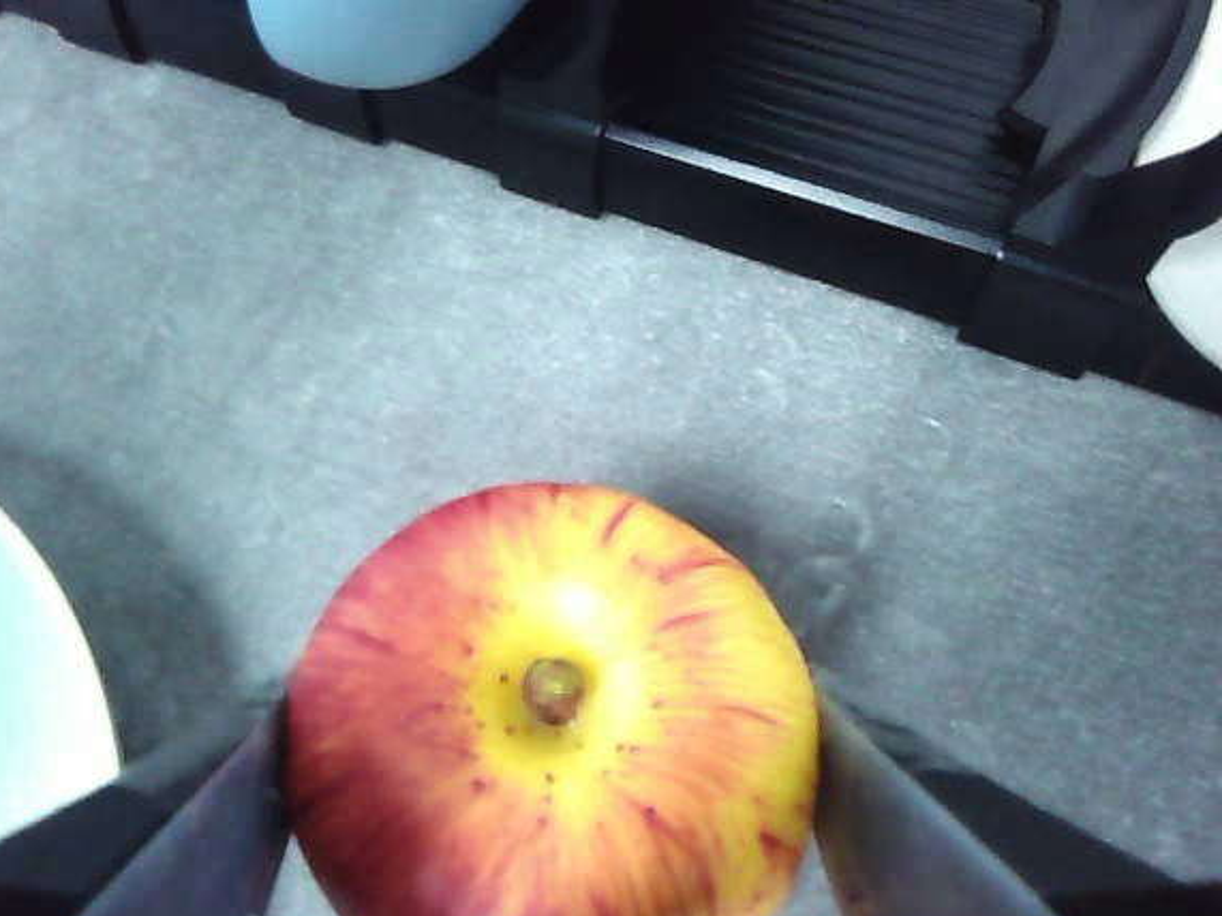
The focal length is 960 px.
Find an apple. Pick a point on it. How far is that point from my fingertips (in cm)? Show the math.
Where the fingertips would meet: at (553, 696), depth: about 13.4 cm
Apple: at (553, 705), depth: about 11.1 cm
Forward = object depth - fingertip depth = 11.1 - 13.4 = -2.3 cm
Right of the fingertips: about 0.0 cm
Down from the fingertips: about -0.3 cm
Straight-line distance = sqrt(forward^2 + right^2 + down^2) = sqrt((-2.3)^2 + 0.0^2 + (-0.3)^2) = 2.3 cm
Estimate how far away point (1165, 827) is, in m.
0.158
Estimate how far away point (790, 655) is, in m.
0.119
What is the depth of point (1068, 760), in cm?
16.3
